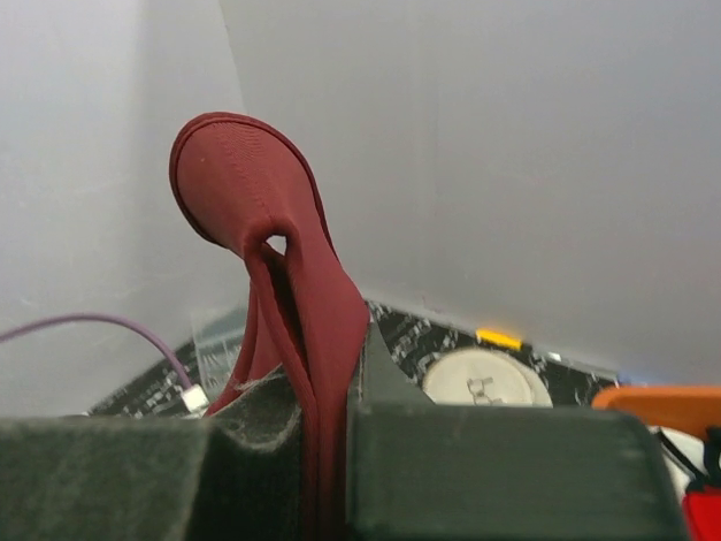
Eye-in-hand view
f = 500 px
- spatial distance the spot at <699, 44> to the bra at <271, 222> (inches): 25.1
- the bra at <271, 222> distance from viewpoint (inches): 3.4
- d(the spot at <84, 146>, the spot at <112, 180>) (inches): 2.6
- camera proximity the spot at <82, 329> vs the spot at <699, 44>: spot at <699, 44>
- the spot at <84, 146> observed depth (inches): 29.8
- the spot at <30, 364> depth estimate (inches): 30.1
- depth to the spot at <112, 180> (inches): 31.6
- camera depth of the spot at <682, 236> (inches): 24.9
